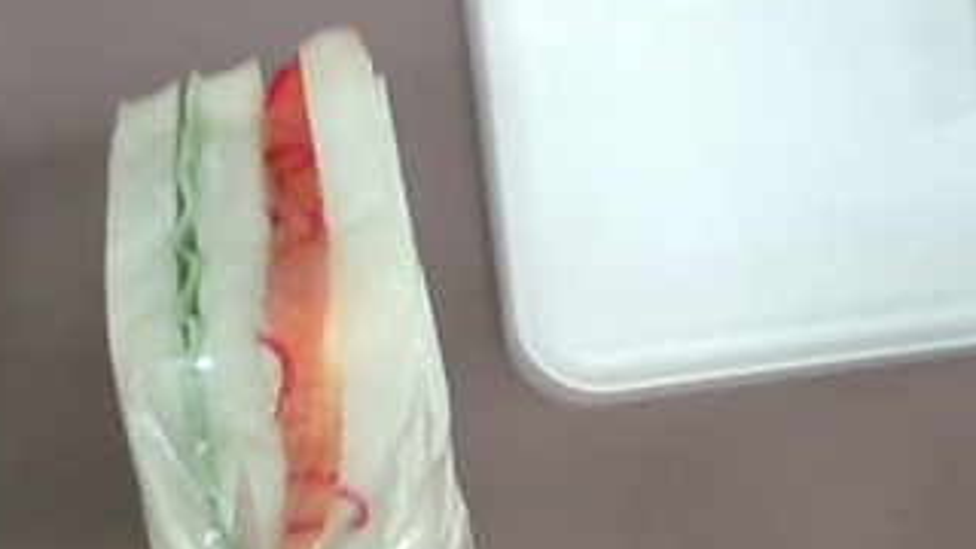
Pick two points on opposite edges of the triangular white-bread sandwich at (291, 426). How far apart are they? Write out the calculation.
Actual size ≈ 4.5 cm
Edges: (135, 461), (448, 392)
Size in the image = √((448 − 135)² + (461 − 392)²) = 321 px
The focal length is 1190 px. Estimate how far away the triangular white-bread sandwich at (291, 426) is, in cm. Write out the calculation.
Depth = focal length × actual size ÷ size in the image = 1190 × 4.5 ÷ 321 = 16.7 cm
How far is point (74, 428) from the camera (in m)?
0.454
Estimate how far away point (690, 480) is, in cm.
47.2
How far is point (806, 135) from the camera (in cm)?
44.0
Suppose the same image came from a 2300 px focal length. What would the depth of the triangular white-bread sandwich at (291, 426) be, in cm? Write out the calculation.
Depth = focal length × actual size ÷ size in the image = 2300 × 4.5 ÷ 321 = 32.2 cm
